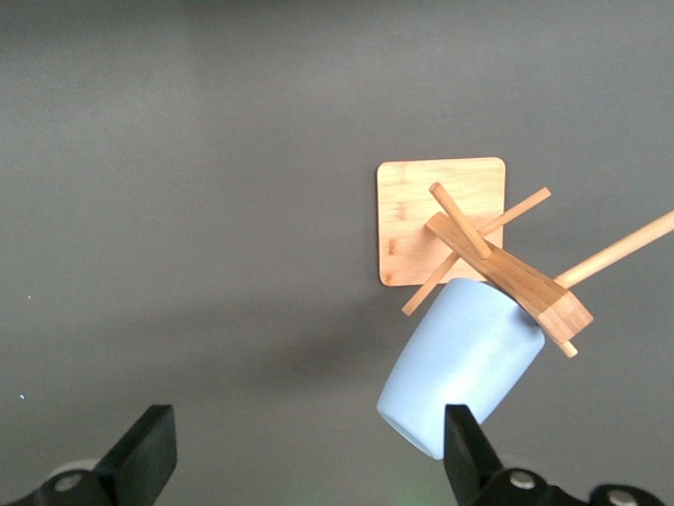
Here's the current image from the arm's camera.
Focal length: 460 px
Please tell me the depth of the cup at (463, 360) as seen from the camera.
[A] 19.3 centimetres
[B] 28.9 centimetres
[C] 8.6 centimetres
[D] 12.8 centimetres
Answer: B
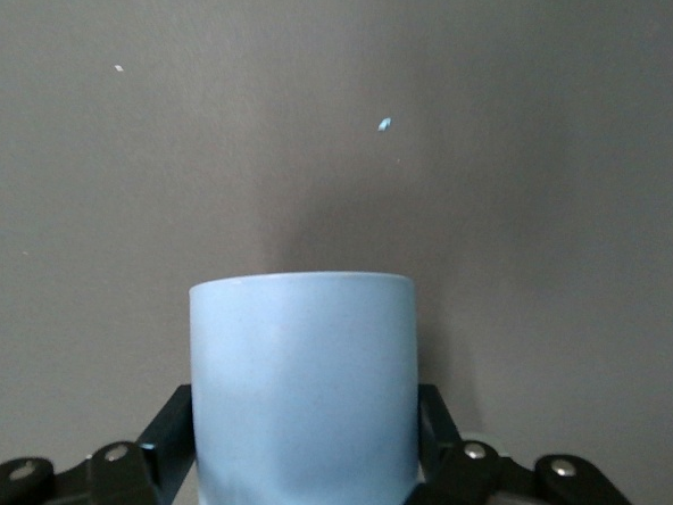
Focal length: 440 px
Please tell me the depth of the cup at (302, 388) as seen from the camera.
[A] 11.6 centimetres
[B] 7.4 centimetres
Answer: A
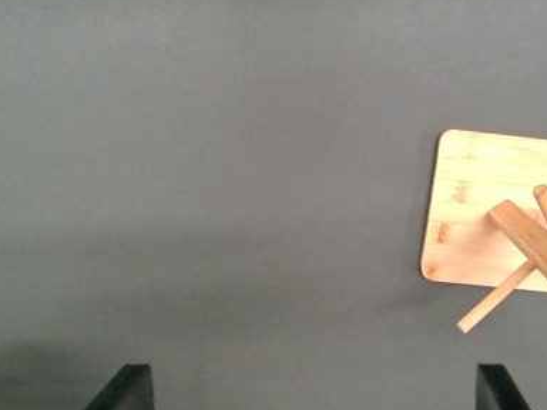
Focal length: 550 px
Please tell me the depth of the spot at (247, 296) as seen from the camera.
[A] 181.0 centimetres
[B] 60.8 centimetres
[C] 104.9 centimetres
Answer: B
